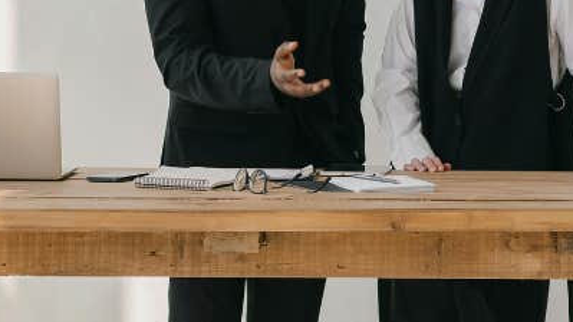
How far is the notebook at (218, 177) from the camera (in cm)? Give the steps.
Edges: (136, 178), (291, 181)
Real size ~ 29.2 cm
Size in pixels = sqrt((291 - 136)**2 + (181 - 178)**2) = 155 px
Focal length ~ 1740 px
Distance from the camera = focal length * real size / size in pixels = 1740 * 29.2 / 155 = 327.8 cm
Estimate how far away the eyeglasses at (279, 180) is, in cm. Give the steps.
Edges: (231, 182), (329, 179)
Real size ~ 18.2 cm
Size in pixels = sqrt((329 - 231)**2 + (182 - 179)**2) = 98 px
Distance from the camera = focal length * real size / size in pixels = 1740 * 18.2 / 98 = 323.1 cm
